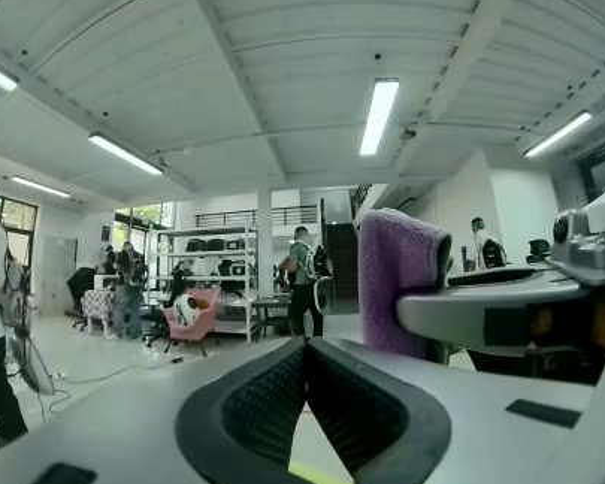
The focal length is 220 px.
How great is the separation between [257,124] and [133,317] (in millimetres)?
3573

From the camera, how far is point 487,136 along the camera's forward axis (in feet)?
9.384

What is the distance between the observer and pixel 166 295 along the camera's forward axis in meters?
3.798

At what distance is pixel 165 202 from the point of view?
173.46 inches

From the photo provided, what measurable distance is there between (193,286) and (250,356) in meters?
4.330

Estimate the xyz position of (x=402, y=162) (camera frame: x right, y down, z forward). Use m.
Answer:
(1.778, -1.407, 3.647)

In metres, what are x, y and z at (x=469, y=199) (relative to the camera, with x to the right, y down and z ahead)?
(3.111, -0.759, 3.569)

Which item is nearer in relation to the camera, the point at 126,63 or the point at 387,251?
the point at 387,251

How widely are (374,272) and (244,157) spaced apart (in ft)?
12.646

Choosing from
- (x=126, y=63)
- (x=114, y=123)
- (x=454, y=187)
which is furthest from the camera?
(x=454, y=187)

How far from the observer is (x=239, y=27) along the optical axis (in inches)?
55.54

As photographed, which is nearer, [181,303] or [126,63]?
[126,63]

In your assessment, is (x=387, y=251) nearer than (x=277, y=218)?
Yes

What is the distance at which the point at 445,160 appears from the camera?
3.657m

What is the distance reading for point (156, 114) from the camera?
2.296 m

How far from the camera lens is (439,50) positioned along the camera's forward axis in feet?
5.121

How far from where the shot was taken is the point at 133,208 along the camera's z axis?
4.520 metres

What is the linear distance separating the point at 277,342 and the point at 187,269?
4424mm

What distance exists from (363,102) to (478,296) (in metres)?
2.980

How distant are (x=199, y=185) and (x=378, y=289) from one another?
5038 mm

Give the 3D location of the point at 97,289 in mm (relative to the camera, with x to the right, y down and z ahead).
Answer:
(-3555, 869, 3122)

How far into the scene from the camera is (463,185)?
3.674m

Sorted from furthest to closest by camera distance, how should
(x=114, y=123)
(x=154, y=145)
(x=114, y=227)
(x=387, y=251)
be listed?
(x=114, y=227)
(x=154, y=145)
(x=114, y=123)
(x=387, y=251)
